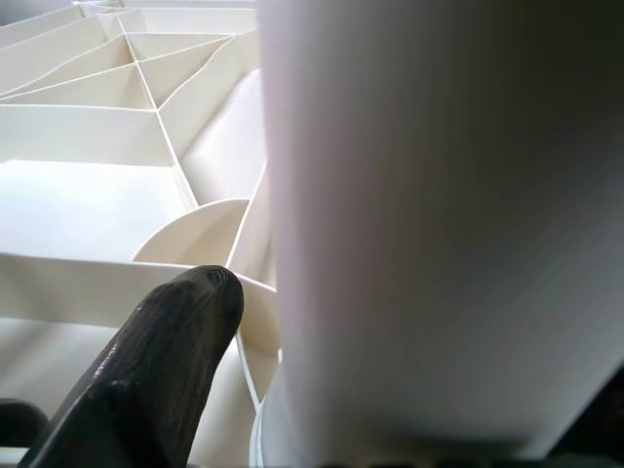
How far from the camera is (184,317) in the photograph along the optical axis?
0.071 meters

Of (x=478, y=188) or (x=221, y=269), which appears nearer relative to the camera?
(x=478, y=188)

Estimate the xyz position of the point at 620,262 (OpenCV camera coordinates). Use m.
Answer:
(0.041, 0.004, 0.053)

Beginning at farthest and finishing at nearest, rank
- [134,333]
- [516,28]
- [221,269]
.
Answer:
[221,269] > [134,333] > [516,28]

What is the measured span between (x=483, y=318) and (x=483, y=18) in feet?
0.123

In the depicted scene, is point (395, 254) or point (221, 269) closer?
point (395, 254)

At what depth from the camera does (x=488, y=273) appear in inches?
2.02

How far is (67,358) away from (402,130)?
13.6 centimetres

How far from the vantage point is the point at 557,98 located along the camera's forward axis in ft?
0.147

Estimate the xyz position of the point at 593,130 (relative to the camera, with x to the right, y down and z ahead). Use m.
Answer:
(0.033, -0.011, 0.045)

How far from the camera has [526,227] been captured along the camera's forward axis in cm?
4.9

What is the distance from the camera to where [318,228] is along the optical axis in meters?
0.063

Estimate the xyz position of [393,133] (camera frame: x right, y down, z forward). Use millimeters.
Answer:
(10, -12, 51)

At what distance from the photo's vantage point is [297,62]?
0.072m

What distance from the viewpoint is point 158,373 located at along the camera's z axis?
0.198ft

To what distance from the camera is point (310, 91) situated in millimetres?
65

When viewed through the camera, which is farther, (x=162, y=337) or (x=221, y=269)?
(x=221, y=269)

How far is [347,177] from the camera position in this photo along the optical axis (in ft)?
0.190

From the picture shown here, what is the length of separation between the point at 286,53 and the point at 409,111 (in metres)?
0.043

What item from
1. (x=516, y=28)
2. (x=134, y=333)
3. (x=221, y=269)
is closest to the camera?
(x=516, y=28)
